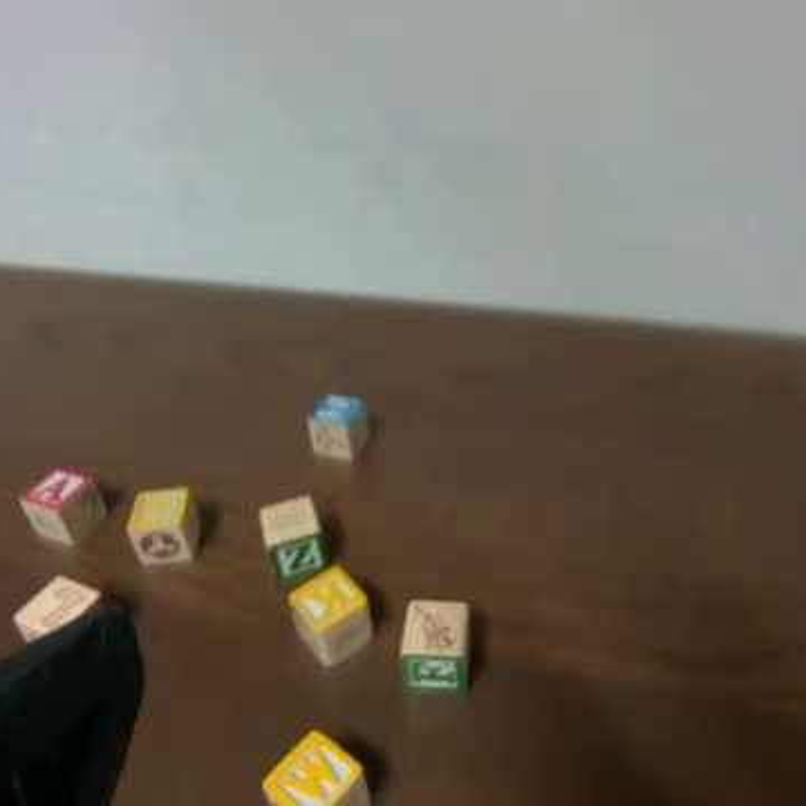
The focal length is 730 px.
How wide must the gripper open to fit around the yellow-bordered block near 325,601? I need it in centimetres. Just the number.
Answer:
3.7
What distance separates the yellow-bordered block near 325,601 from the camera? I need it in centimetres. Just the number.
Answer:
36.0
